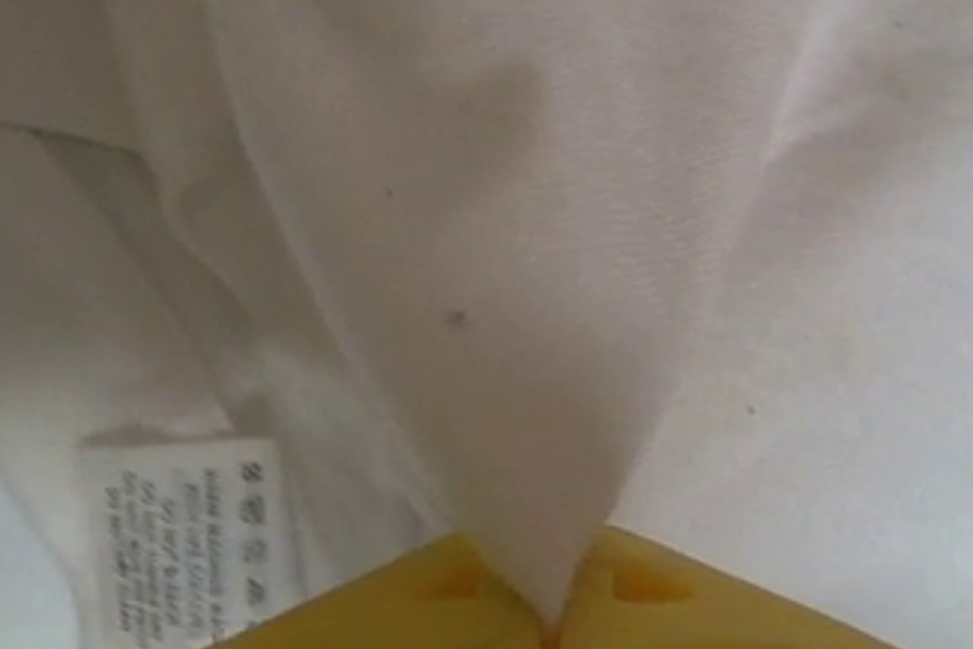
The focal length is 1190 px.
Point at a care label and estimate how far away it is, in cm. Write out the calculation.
Pixel: (196, 566)
Edges: (98, 564), (295, 553)
Span in the image = √((295 − 98)² + (564 − 553)²) = 197 px
Real span ≈ 2.5 cm
Depth = focal length × real span ÷ span in the image = 1190 × 2.5 ÷ 197 = 15.1 cm
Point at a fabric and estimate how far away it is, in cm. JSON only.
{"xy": [773, 52], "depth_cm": 14.9}
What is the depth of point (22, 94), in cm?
15.3
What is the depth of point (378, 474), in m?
0.152
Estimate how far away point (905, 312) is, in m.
0.148
